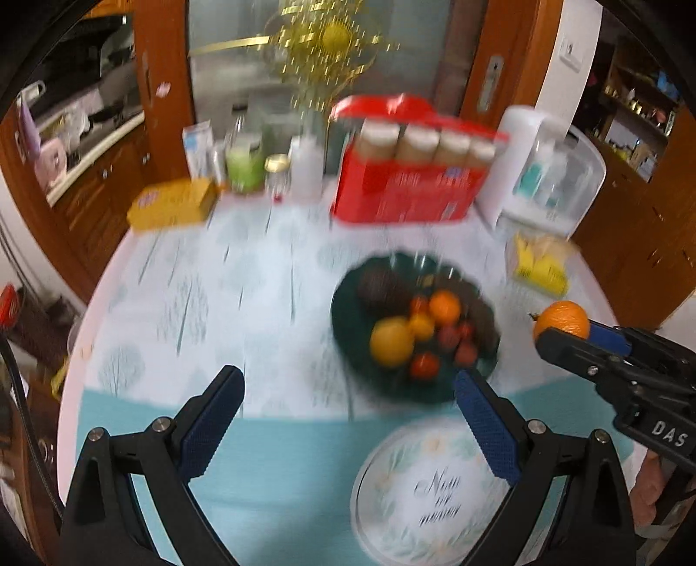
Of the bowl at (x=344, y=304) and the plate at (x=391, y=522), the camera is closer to the plate.
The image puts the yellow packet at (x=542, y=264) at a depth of 39.1 centimetres.
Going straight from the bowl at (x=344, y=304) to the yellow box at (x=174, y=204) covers 36.9 centimetres.
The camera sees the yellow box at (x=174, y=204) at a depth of 40.4 centimetres.
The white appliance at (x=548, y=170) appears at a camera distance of 42.3 centimetres.
